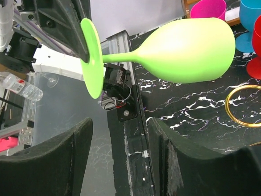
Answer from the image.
1. Out of the spot at pixel column 50, row 131 and the spot at pixel column 71, row 14, which one is the farther away? Reply in plain English.
It would be the spot at pixel column 50, row 131.
2. Report the depth value at the spot at pixel column 206, row 119. (Unit: inches) Reply in plain English.
Depth: 19.2 inches.
3. Please verify whether the lens is less than 15 inches from the spot at pixel column 80, row 112.
No
4. please estimate depth for the spot at pixel column 220, row 50
(Unit: inches) Reply in plain English.
It's 7.6 inches away.
5. How far back from the lens is the spot at pixel column 57, row 23? (Unit: inches) Reply in plain English.
The spot at pixel column 57, row 23 sits about 7.8 inches away.
